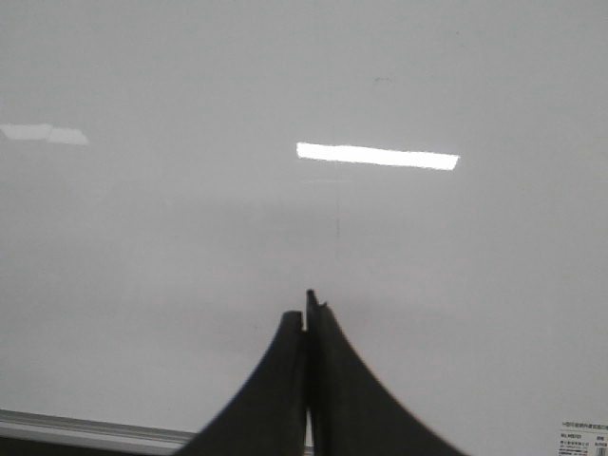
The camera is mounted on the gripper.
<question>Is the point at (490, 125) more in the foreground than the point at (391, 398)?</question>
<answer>No.</answer>
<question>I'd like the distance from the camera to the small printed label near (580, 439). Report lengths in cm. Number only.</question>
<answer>29.0</answer>
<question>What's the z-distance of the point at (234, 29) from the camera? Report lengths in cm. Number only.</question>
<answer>29.8</answer>
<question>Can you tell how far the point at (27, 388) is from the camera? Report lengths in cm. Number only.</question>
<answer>30.4</answer>
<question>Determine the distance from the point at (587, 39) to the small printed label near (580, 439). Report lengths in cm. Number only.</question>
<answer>24.5</answer>
